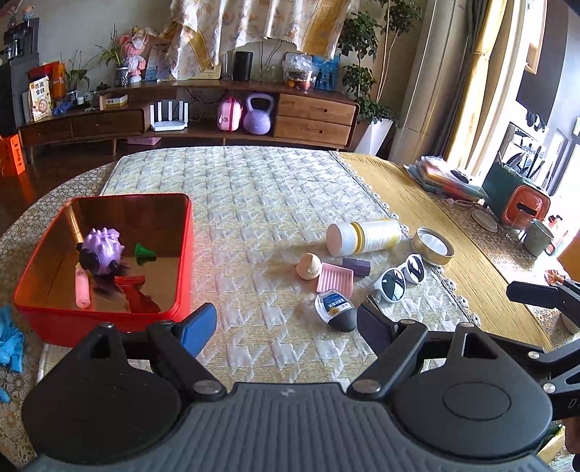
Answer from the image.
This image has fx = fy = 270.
distance from camera to the surface at (x=488, y=348): 6.3 cm
the surface at (x=485, y=146) camera depth: 143.7 cm
the surface at (x=485, y=146) to the surface at (x=378, y=42) dist: 102.1 cm
